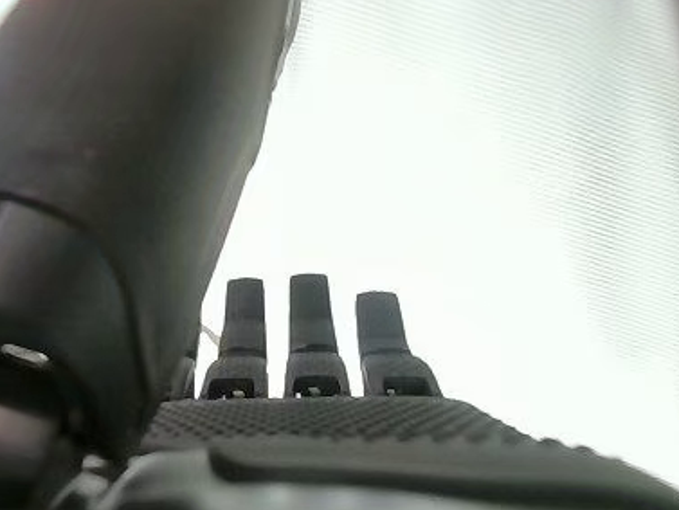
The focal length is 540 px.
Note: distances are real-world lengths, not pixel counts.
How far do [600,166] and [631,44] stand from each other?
6.3 centimetres

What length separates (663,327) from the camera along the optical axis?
36.1 centimetres

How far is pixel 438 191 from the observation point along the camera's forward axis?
34.5cm

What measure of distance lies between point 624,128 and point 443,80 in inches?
3.79

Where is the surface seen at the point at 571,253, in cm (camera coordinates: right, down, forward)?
(12.8, -0.1, 34.5)

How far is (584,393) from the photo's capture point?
1.294 ft

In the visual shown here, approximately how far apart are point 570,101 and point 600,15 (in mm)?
43

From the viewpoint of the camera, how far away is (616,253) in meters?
0.344

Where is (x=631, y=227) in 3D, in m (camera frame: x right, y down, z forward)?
(0.155, -0.015, 0.340)

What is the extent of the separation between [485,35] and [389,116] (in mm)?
61

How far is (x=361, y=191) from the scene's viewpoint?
14.33 inches

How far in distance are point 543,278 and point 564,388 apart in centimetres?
8.7

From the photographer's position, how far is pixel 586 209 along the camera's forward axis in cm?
33.5

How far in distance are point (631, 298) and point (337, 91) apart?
0.672 ft

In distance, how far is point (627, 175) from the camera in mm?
333

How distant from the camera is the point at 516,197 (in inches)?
13.24

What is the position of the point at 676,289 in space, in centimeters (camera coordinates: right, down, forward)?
(18.4, 1.9, 35.3)

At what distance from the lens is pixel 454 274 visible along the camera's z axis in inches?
14.72
